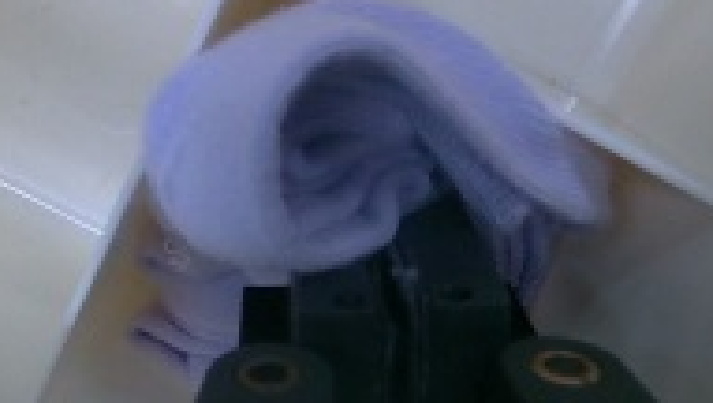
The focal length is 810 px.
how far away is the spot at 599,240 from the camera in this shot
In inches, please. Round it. approx. 4 in
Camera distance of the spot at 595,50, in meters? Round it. approx. 0.13 m
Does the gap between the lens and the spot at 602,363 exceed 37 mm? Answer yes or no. yes
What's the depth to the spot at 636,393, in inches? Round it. approx. 3 in
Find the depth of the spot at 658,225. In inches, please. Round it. approx. 4 in
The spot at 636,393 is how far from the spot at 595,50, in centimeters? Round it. approx. 7 cm
